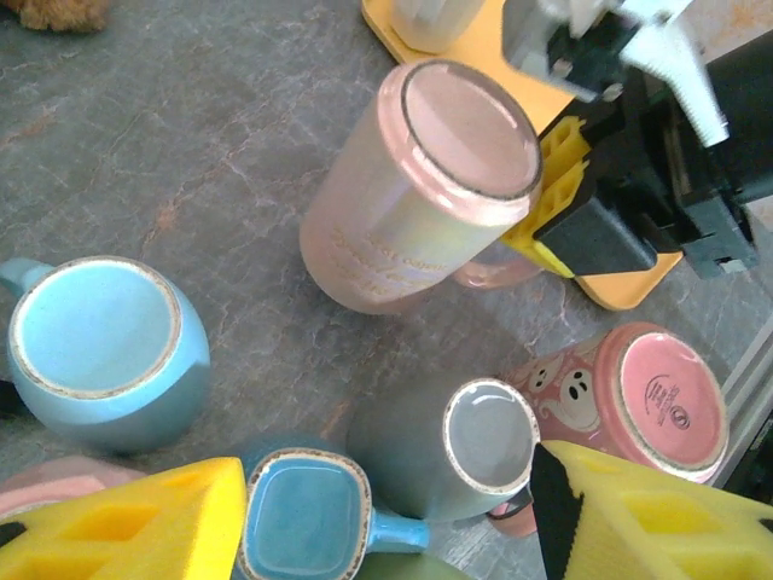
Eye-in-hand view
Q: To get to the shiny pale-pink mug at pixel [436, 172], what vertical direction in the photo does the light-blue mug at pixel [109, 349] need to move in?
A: up
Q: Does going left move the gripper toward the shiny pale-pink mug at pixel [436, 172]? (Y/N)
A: N
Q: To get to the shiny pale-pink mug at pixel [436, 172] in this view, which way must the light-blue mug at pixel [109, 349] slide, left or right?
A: right
